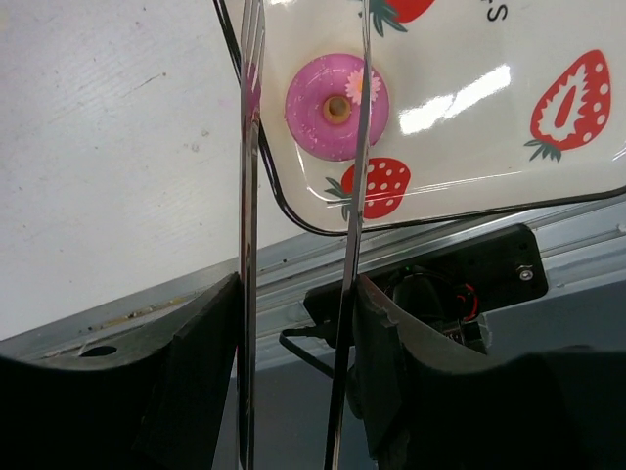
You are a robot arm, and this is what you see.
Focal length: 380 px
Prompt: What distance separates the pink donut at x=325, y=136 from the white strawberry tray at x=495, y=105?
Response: Roughly 115 millimeters.

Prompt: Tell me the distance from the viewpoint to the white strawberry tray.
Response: The white strawberry tray sits about 251 millimeters away.

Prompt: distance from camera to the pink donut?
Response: Its depth is about 247 millimeters.

